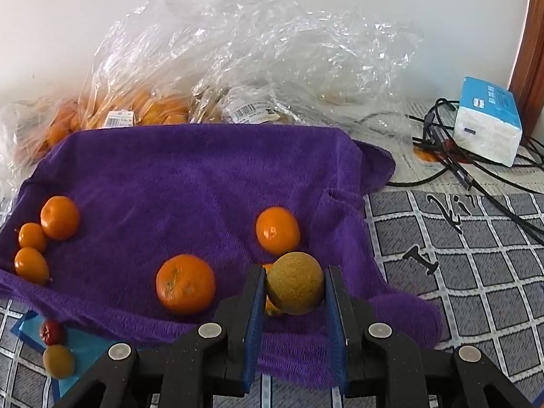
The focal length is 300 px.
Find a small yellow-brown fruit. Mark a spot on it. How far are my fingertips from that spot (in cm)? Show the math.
Where the fingertips would meet: pixel (297, 281), depth ≈ 12.9 cm
Small yellow-brown fruit: pixel (295, 278), depth ≈ 10.9 cm
Ahead = object depth - fingertip depth = 10.9 - 12.9 = -2.0 cm
Right of the fingertips ≈ -0.1 cm
Down from the fingertips ≈ -0.7 cm
Straight-line distance = √(ahead² + right² + down²) = √((-2.0)² + (-0.1)² + (-0.7)²) = 2.1 cm
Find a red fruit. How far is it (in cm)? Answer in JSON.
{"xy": [53, 328], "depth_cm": 15.2}
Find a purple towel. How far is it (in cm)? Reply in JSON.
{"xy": [156, 193], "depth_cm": 26.4}
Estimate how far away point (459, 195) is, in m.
0.267
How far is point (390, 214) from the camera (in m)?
0.248
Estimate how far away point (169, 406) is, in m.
0.048
